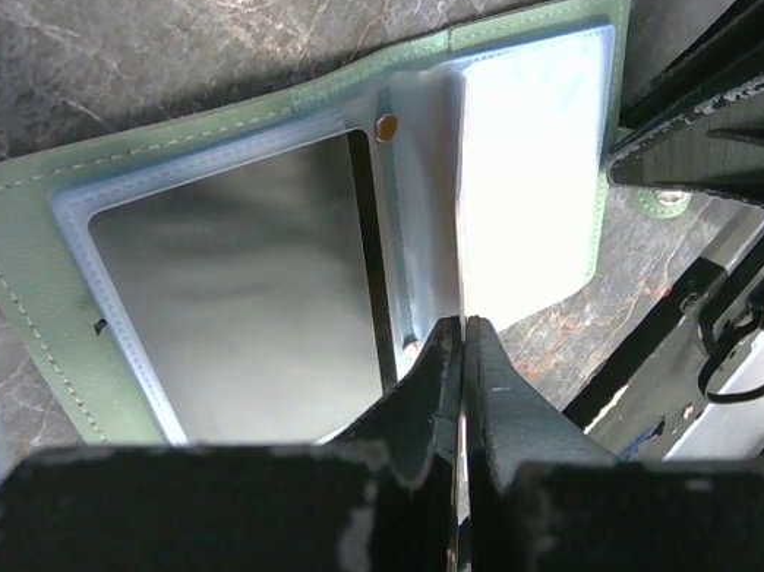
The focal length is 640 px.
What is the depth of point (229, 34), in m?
0.12
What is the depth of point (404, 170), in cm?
15.4
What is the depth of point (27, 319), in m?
0.12
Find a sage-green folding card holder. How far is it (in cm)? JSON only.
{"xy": [227, 255], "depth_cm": 13.5}
